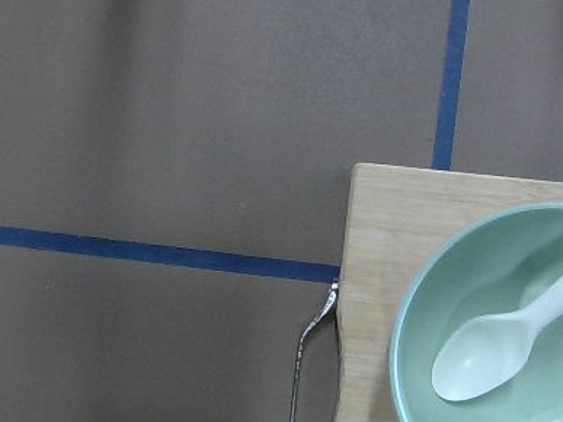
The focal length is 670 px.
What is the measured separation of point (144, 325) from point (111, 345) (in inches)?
0.82

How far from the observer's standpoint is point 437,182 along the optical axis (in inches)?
13.83

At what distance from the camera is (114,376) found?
362 mm

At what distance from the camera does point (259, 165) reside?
373mm

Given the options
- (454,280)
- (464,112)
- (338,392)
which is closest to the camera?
(454,280)

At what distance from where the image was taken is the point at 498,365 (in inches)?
12.00

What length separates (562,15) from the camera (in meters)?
0.375

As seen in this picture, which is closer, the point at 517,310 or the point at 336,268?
the point at 517,310

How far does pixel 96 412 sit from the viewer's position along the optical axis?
36.0cm

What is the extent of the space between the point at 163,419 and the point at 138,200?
0.119 m

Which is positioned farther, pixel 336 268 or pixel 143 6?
pixel 143 6

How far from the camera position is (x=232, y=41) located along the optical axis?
1.257 ft

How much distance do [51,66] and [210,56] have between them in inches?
3.43

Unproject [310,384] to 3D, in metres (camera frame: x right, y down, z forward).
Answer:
(0.015, 0.093, 0.355)

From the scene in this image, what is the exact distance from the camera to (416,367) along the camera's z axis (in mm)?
303

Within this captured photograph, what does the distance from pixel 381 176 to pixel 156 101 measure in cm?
13.1

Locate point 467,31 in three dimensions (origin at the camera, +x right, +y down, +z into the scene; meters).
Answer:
(0.104, -0.100, 0.377)

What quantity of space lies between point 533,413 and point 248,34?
0.251m

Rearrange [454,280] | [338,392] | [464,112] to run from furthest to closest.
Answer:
[464,112]
[338,392]
[454,280]

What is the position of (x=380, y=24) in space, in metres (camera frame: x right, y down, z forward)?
(0.055, -0.103, 0.380)

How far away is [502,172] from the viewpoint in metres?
0.365

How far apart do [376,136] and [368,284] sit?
8.4 centimetres

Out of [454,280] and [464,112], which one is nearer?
[454,280]
